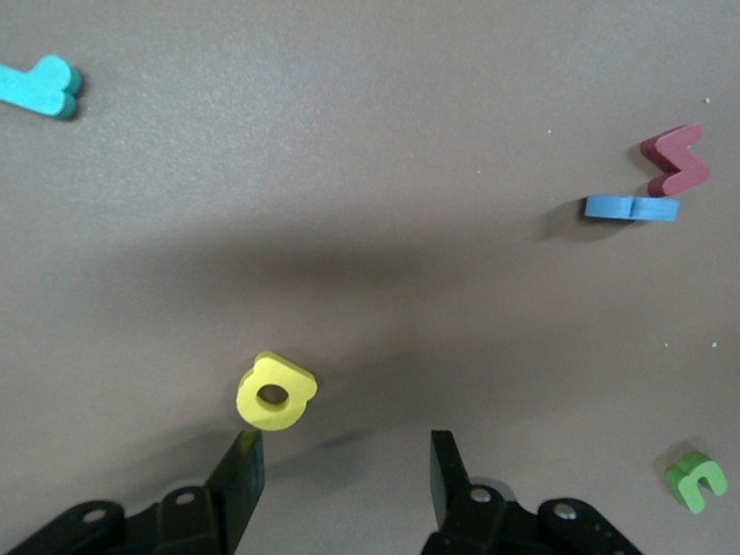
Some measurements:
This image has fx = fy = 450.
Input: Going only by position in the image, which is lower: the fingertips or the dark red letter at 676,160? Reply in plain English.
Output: In the image, the fingertips appear lower than the dark red letter at 676,160.
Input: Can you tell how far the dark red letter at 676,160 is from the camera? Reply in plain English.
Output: That's 6.9 inches.
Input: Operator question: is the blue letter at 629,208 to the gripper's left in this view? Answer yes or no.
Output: No.
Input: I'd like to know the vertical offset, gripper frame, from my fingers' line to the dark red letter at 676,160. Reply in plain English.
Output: Go 4.3 inches up.
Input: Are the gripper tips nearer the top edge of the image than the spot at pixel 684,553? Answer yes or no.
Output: Yes.
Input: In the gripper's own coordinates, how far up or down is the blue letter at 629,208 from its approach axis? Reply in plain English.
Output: Jog 3.5 inches up.
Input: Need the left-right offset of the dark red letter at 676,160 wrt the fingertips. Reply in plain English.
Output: For the dark red letter at 676,160: 5.1 inches right.
